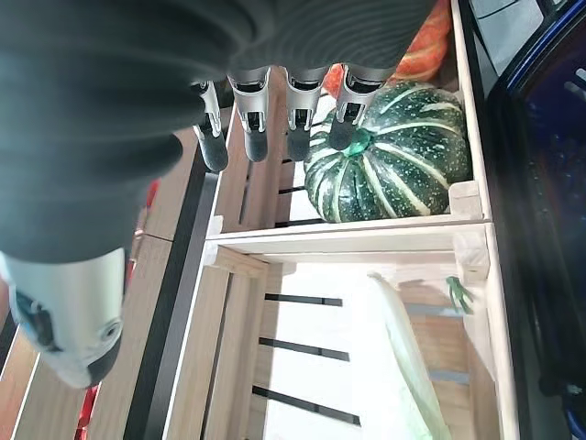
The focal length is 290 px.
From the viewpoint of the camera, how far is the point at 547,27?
363 mm

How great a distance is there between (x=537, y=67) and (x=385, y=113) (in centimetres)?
21.8

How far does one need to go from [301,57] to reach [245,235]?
0.298 m

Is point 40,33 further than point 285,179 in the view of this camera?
No

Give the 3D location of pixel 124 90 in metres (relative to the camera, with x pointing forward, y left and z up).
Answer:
(0.051, 0.029, 0.023)

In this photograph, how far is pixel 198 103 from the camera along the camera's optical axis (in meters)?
0.068

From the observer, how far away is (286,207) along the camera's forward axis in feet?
1.715

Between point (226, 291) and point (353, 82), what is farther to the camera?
point (226, 291)

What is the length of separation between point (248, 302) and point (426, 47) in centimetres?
44.4

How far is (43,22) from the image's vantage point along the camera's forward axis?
3.8 centimetres

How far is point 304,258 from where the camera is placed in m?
0.424

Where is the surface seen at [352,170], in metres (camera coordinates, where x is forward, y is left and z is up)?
(0.338, -0.067, 0.057)

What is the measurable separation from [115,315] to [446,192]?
0.971ft

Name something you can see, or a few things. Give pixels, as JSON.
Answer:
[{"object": "dark green striped squash", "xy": [395, 164]}]

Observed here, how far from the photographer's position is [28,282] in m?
0.059

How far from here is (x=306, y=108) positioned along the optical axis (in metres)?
0.151

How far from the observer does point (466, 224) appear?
256 mm
